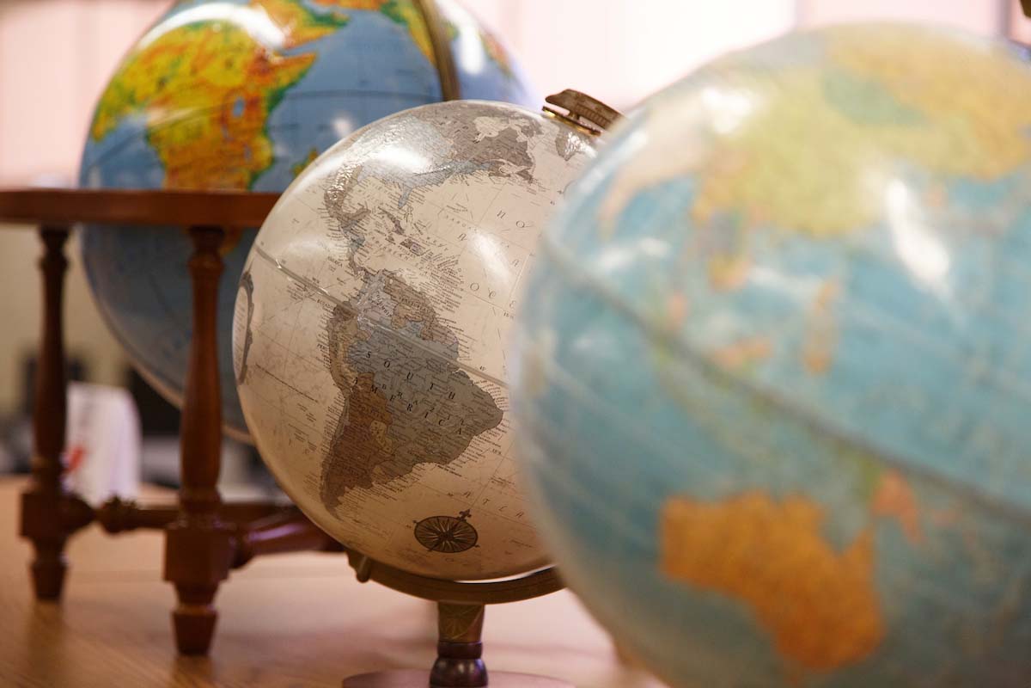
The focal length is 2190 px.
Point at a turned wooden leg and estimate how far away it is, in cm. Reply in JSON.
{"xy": [199, 462], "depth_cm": 167.1}
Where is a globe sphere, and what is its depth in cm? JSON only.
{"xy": [402, 332], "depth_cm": 129.0}
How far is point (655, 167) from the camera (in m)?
1.07
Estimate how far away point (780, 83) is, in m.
1.08
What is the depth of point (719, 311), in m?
1.03
